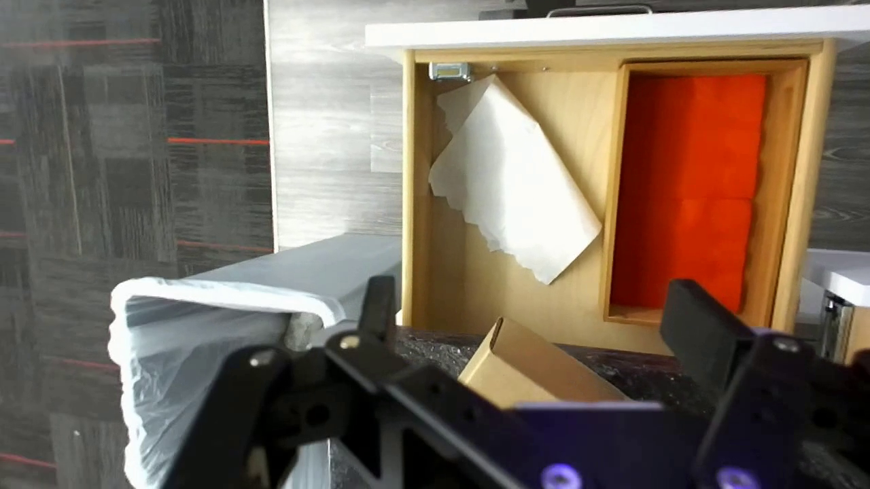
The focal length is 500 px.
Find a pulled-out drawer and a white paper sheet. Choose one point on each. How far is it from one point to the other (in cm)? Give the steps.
Pulled-out drawer: at (410, 190), depth ≈ 54.0 cm
White paper sheet: at (516, 183), depth ≈ 57.1 cm
Difference in the image plane ≈ 12.0 cm
Depth difference = 57.1 − 54.0 = 3.1 cm
Distance = √(difference in the image plane² + depth difference²) = √(12.0² + 3.1²) = 12.4 cm
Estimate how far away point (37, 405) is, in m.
1.910
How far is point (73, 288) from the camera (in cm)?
176.2
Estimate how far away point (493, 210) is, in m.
0.589
